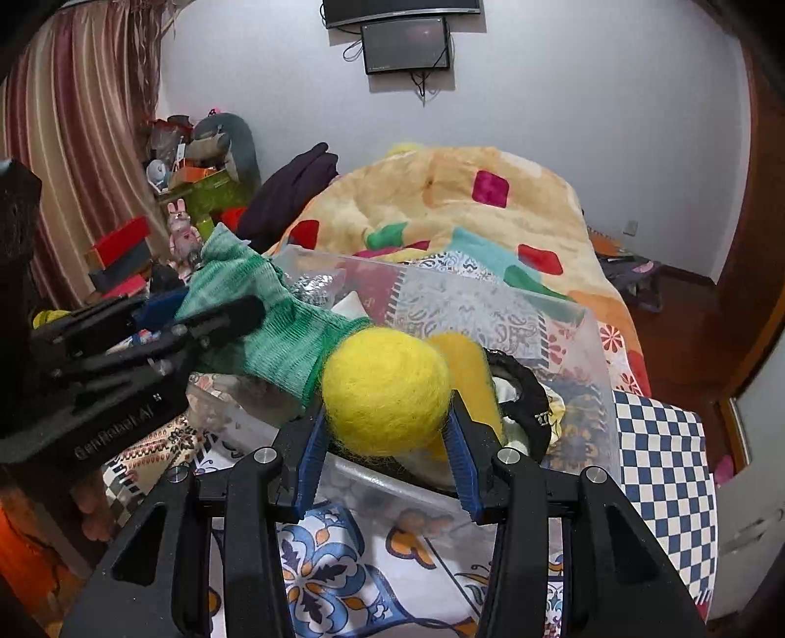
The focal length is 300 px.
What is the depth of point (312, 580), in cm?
11.5
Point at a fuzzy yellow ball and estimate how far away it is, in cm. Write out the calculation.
Position in the image: (385, 384)
Edges: (322, 392), (450, 392)
Apparent size = 450 − 322 = 128 px
Real size ≈ 4.3 cm
Distance = focal length × real size / apparent size = 300 × 4.3 / 128 = 10.1 cm
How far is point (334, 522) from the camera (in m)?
0.145
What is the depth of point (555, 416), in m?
0.168
